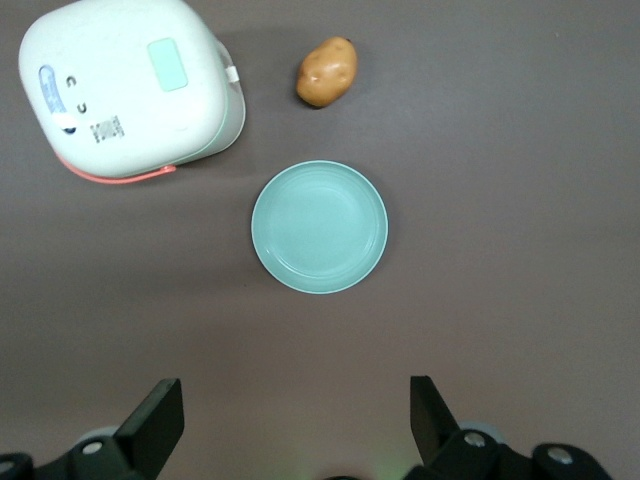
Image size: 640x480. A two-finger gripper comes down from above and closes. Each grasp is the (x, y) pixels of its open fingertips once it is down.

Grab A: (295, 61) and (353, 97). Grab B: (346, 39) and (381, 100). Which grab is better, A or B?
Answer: A

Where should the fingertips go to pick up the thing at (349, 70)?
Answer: [[308, 44], [345, 102]]

